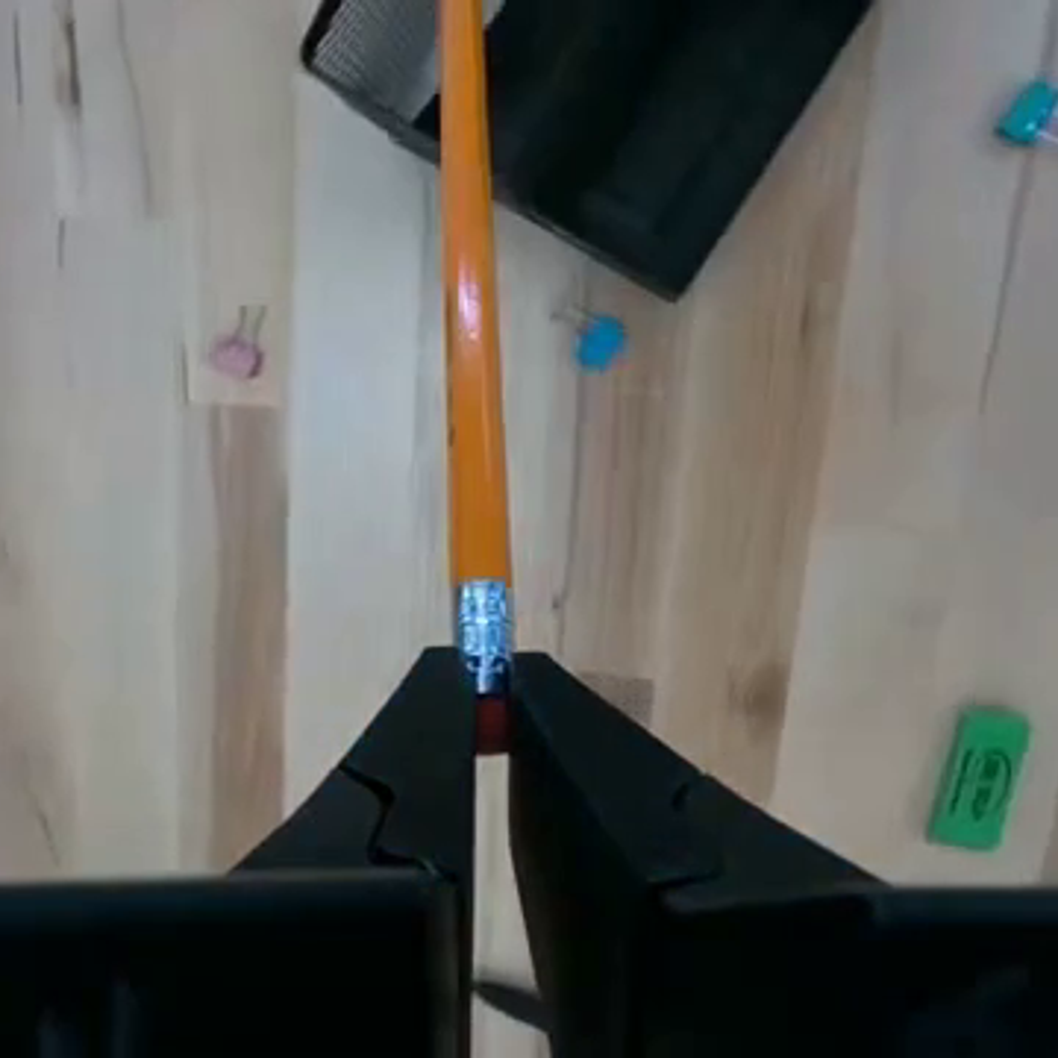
Query: What depth would a depth sensor at the camera report for the green eraser? No need to be exact.
Result: It's about 30 centimetres away.
Query: I need the width of the green eraser. No need to be exact.
Result: That'd be about 2 centimetres.
Query: Estimate how far the green eraser at <994, 733> lies from the orange pencil at <474, 354> in the physical scene. No need to be exact.
Result: About 26 centimetres, straight-line.
